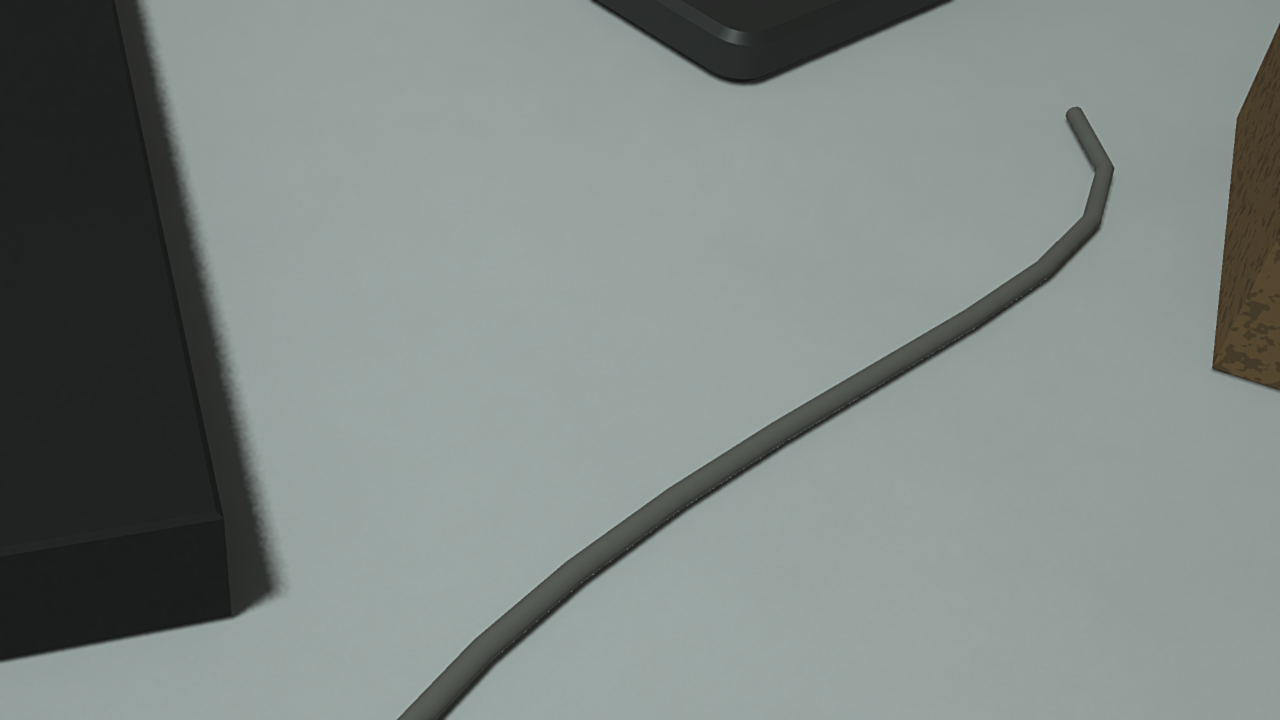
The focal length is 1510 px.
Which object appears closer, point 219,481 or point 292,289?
point 219,481

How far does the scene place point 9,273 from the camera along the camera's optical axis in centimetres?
21.6

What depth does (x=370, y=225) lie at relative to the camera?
0.27 meters

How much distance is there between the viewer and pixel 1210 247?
298mm

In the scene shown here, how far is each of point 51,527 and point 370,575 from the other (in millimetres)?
44

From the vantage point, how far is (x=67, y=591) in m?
0.19

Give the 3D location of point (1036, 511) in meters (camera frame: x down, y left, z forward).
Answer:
(0.024, -0.062, 0.235)

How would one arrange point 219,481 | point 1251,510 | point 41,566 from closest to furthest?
1. point 41,566
2. point 219,481
3. point 1251,510

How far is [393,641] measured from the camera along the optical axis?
0.660 ft

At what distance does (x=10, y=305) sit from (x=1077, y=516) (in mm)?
162

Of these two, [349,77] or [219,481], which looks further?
[349,77]

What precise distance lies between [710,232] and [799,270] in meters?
0.02

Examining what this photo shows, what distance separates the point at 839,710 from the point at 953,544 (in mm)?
38

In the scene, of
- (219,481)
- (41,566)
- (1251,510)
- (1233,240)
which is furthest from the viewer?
(1233,240)

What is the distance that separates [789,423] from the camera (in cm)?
23.8

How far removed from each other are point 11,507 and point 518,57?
0.17 meters

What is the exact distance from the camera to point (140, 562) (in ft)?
0.61

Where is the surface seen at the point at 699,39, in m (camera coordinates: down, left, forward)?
(-0.068, -0.013, 0.320)

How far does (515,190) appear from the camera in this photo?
0.28m

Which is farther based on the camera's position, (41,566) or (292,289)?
(292,289)

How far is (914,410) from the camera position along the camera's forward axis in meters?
0.25

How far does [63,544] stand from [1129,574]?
0.15 meters

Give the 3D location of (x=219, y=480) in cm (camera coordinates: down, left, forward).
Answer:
(1.8, 6.1, 21.9)
